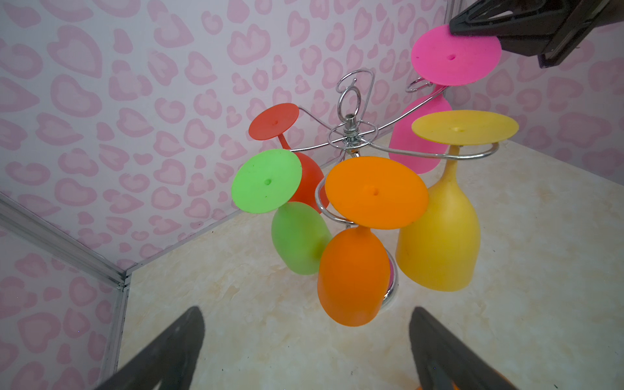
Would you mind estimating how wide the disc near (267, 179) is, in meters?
around 0.074 meters
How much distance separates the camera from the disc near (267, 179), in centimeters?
around 22.3 centimeters
